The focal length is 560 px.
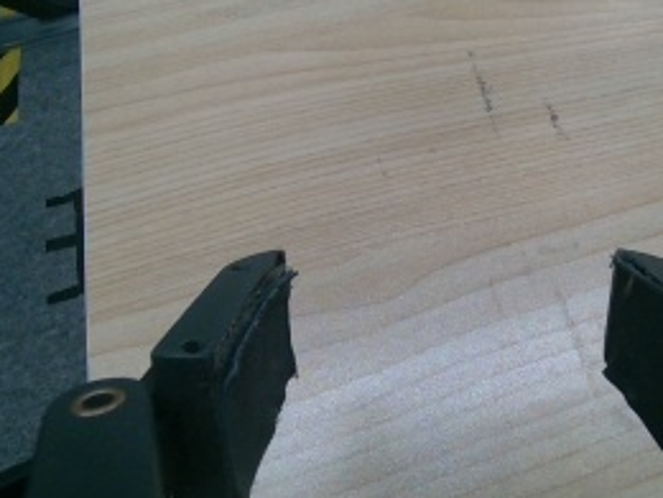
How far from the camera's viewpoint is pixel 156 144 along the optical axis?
215 mm

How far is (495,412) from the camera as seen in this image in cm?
15.3

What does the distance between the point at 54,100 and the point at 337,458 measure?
43.67 inches

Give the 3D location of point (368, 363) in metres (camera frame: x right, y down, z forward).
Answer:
(0.011, 0.034, 0.166)

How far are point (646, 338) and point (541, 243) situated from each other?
0.089 meters

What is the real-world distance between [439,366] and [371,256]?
0.042m

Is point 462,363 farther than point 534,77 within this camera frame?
No

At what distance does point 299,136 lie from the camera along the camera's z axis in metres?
0.205

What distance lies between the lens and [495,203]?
0.180 metres

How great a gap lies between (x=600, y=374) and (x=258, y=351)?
0.112 metres

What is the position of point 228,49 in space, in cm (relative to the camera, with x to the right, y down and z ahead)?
(-4.1, -8.0, 23.0)

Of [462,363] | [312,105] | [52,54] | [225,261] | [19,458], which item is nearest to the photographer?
[462,363]

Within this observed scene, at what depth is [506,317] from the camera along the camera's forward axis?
16.3 centimetres

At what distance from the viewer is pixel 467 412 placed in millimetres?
154

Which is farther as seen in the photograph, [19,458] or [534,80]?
[19,458]

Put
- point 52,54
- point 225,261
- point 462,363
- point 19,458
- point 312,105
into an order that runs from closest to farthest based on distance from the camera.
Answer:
point 462,363 < point 225,261 < point 312,105 < point 19,458 < point 52,54

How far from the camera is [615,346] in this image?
100 millimetres

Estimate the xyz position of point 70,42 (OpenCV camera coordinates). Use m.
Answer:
(-0.505, -0.403, 1.144)

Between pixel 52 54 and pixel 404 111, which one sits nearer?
pixel 404 111

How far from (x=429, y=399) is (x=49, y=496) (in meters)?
0.117

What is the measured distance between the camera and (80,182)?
988mm

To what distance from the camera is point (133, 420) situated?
0.066m
